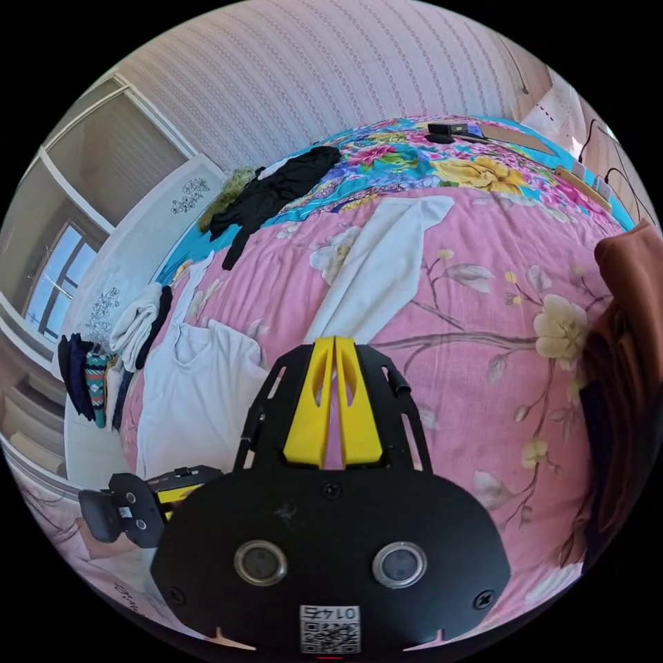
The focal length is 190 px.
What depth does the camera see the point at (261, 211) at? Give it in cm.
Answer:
It's roughly 51.6 centimeters from the lens.
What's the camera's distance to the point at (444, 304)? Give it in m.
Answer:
I'd estimate 0.187 meters.
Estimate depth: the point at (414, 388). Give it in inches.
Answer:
6.8 inches or so.
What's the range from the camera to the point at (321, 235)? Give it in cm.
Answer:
Looks like 33.1 centimeters.
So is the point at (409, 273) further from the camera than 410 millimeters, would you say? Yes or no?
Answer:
No
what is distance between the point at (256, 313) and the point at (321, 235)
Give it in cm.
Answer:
I get 18.4 centimeters.
